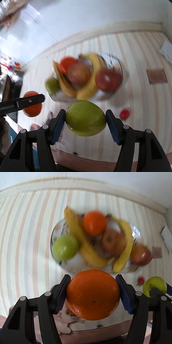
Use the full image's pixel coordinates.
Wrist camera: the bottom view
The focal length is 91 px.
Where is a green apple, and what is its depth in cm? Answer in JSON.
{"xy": [65, 246], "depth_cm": 17.2}
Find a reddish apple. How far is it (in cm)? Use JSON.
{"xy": [113, 241], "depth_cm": 19.3}
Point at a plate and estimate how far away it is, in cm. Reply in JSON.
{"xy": [56, 234], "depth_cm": 21.3}
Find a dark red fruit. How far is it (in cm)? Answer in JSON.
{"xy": [141, 255], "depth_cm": 20.6}
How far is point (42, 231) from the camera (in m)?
0.226
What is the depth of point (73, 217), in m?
0.197
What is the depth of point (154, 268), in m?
0.304
